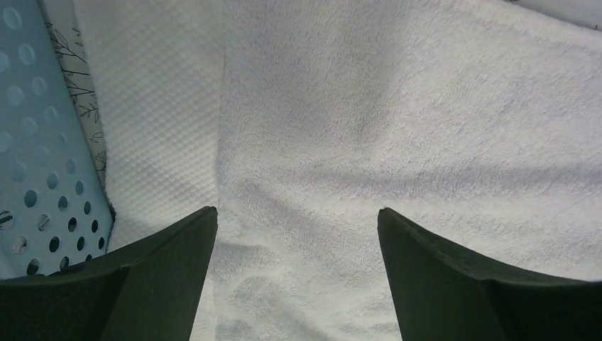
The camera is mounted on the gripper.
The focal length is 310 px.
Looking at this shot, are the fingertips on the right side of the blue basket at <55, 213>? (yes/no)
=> yes
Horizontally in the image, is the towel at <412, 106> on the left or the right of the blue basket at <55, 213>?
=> right
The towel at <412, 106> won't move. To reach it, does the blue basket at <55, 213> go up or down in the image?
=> up
